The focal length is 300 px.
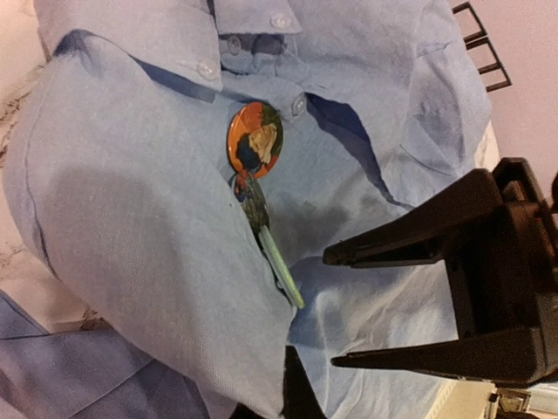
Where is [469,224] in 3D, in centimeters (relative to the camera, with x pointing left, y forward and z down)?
(-7.9, 10.4, 0.8)

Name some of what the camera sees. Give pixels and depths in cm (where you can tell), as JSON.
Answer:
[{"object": "garment", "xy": [131, 218], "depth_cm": 8.6}, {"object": "orange brooch", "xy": [254, 139], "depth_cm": 16.2}, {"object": "green brooch", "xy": [280, 266]}]

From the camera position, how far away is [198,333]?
83mm

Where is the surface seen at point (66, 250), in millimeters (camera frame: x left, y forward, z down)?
(69, 81, 15)

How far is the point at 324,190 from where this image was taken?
0.189 meters

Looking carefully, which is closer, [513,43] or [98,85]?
[98,85]

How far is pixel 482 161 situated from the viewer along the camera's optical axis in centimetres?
43.8

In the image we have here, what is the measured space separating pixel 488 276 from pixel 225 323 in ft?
0.380

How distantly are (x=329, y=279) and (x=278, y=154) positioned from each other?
0.081 m

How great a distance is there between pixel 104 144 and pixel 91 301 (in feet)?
0.172

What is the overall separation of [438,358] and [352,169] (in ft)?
0.441

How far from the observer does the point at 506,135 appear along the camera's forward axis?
51.0 centimetres

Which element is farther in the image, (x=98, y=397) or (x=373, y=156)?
(x=373, y=156)

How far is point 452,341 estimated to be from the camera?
0.083 m

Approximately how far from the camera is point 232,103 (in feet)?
0.507

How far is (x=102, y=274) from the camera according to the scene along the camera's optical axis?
0.267 feet

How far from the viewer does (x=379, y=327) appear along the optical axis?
0.196 m

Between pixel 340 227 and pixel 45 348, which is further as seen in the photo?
pixel 340 227
